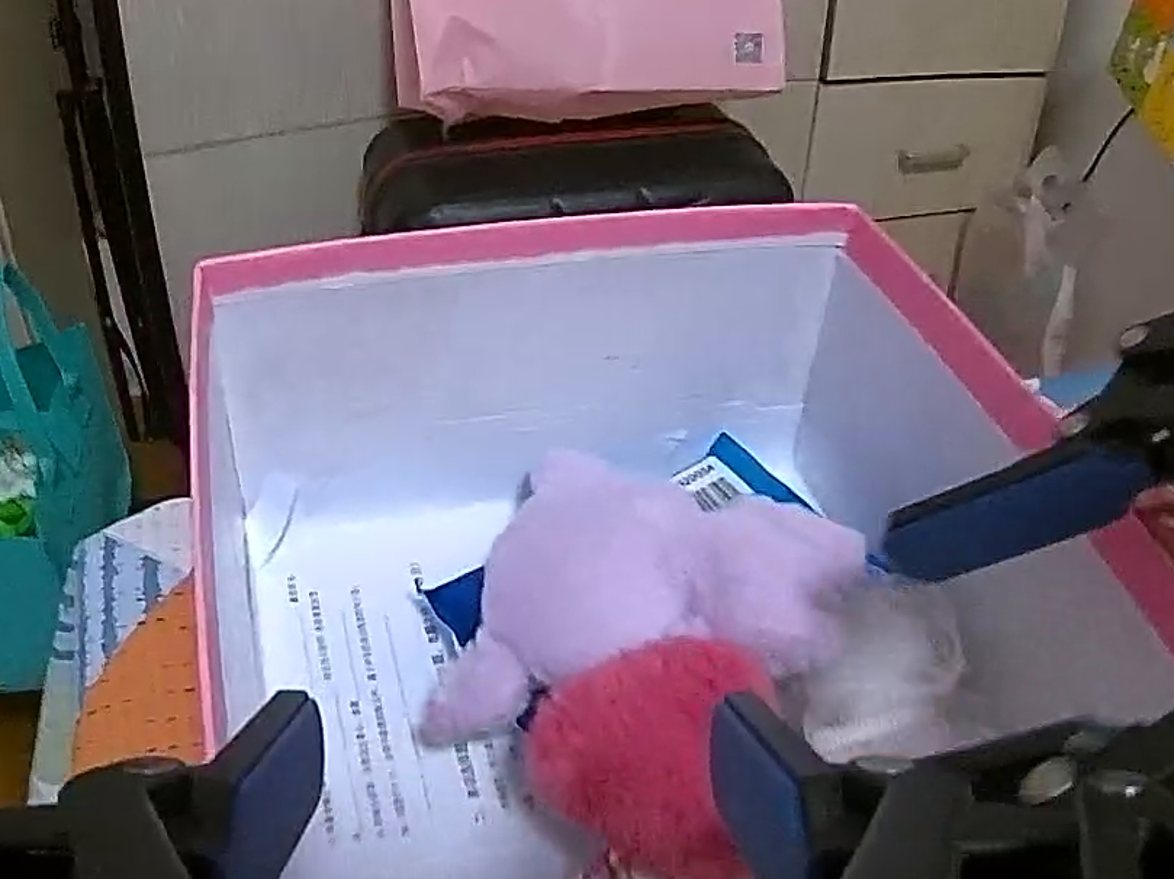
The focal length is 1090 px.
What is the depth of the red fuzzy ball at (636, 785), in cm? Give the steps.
Actual size ≈ 5.4 cm
Edges: (622, 866), (663, 639)
Size in the image = √((663 − 622)² + (866 − 639)²) = 231 px
Depth = focal length × actual size / size in the image = 1090 × 5.4 / 231 = 25.5 cm
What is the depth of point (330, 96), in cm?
94.0
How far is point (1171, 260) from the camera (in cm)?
101.9
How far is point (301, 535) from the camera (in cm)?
35.3
